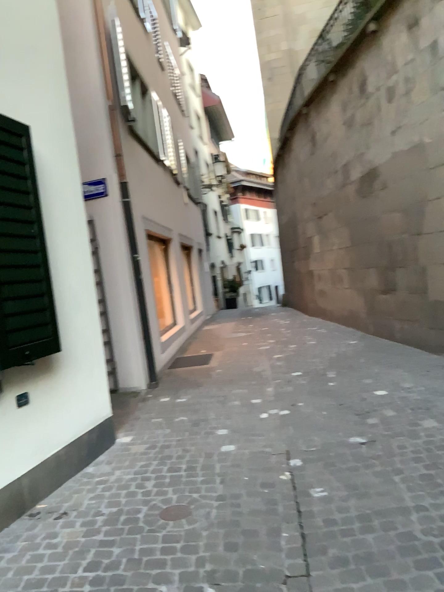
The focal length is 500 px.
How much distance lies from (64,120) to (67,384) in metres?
2.05

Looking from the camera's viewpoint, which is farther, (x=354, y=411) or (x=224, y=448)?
(x=354, y=411)

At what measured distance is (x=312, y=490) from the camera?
2908mm

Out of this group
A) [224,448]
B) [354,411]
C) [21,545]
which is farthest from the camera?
[354,411]

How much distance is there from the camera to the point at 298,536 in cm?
247

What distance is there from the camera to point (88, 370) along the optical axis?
3.86 metres

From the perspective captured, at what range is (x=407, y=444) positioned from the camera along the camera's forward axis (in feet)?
10.9

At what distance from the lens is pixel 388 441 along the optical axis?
341 cm

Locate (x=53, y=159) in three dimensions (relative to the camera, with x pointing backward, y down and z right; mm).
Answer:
(-3689, -968, -1250)

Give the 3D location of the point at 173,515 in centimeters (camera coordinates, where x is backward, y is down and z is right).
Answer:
(-276, 126, -26)

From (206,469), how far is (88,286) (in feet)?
5.62

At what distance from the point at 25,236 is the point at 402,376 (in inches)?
143

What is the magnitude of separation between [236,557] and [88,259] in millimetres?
2567

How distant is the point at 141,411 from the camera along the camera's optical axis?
15.7 ft

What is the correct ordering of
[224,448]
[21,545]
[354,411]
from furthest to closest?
[354,411], [224,448], [21,545]

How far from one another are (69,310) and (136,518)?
1596mm

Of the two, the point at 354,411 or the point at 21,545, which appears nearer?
the point at 21,545

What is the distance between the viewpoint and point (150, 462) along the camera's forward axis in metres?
3.56

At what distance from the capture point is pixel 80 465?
3553 mm

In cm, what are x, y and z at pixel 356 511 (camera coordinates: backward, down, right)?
(-262, 117, 71)

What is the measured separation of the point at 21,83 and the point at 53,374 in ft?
6.59

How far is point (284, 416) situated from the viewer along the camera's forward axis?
14.0 feet
